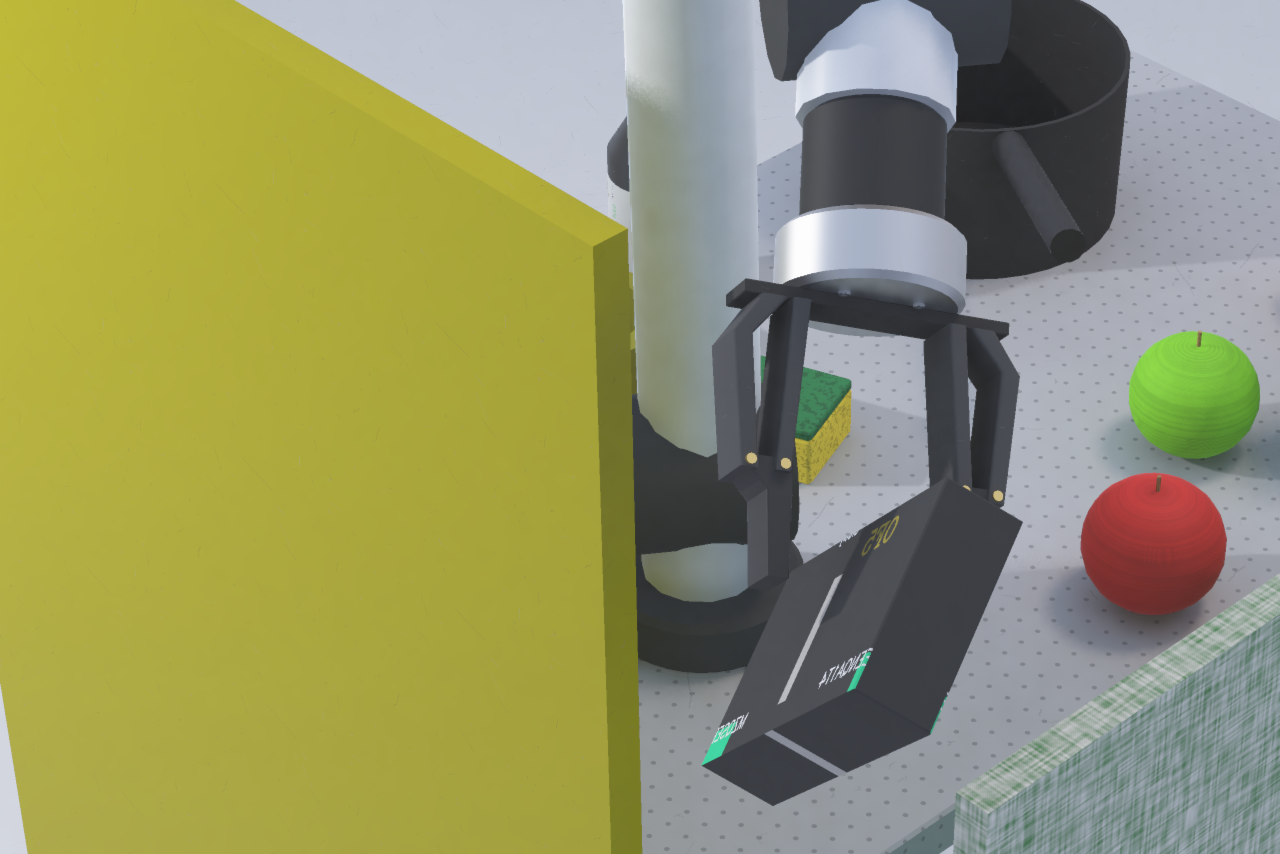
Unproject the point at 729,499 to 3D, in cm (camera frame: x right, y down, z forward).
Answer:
(4.9, 4.0, 197.5)

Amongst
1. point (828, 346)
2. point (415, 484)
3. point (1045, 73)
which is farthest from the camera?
point (1045, 73)

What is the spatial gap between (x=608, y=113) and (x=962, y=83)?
1.453 m

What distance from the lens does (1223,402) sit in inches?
84.27

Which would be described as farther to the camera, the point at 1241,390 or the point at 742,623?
the point at 1241,390

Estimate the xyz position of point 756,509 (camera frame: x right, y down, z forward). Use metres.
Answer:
(0.048, 0.034, 1.479)

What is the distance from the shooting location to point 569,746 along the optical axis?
170.0 cm

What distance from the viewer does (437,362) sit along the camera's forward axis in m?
1.643

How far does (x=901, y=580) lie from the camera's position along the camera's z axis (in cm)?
139.9

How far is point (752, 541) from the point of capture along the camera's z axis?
1480 mm

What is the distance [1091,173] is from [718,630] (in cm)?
49.4

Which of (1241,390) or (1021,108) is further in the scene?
(1021,108)

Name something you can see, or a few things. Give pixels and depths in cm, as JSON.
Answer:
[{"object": "box", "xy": [864, 645], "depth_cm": 139.7}]

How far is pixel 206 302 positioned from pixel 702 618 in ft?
1.247

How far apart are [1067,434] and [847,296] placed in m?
0.729

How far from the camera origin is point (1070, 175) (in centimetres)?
231.8

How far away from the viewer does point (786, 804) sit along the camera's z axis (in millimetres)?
1941

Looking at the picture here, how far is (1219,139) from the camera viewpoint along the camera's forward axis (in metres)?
2.482
